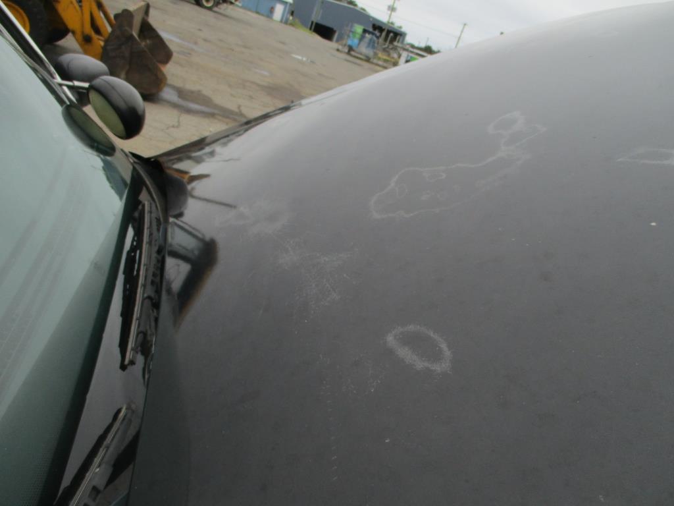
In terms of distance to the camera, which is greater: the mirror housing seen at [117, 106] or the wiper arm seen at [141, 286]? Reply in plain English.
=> The mirror housing is farther.
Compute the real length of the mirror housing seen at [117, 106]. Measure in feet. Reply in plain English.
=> I'd put the mirror housing seen at [117, 106] at 0.6 ft.
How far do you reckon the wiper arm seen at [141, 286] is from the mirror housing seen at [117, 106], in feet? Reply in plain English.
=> 2.3 ft
